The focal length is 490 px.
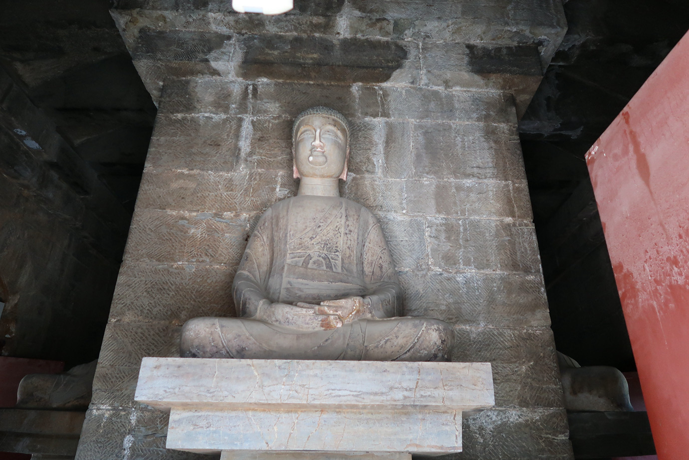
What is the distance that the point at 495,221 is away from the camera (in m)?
4.21

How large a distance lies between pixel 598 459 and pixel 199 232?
14.6 ft

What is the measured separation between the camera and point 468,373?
248 cm

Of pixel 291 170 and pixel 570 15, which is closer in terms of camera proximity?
pixel 291 170

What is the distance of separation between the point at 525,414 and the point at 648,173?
1.79 meters

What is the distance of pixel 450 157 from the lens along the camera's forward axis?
4.50 m

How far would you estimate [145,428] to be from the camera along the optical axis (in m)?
3.30

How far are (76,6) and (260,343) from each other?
16.9 feet

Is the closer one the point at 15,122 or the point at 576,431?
the point at 576,431

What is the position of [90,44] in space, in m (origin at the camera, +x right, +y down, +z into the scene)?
(-3.14, -2.29, 6.07)

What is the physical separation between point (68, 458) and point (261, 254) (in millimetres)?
3757

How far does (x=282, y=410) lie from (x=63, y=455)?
4105 millimetres

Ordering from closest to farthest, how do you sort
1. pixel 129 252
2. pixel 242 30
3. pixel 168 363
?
pixel 168 363 < pixel 129 252 < pixel 242 30

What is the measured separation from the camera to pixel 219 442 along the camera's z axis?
241cm

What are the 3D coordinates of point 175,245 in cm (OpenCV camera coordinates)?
(-136, 13, 396)

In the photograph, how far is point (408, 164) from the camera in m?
4.44

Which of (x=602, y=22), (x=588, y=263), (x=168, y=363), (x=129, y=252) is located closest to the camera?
(x=168, y=363)

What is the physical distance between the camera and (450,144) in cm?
456

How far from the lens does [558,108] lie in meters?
7.03

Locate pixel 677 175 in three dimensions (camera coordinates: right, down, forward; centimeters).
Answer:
(176, -29, 259)

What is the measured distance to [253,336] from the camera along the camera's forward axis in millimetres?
2736

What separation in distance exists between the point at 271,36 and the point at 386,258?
8.45 feet
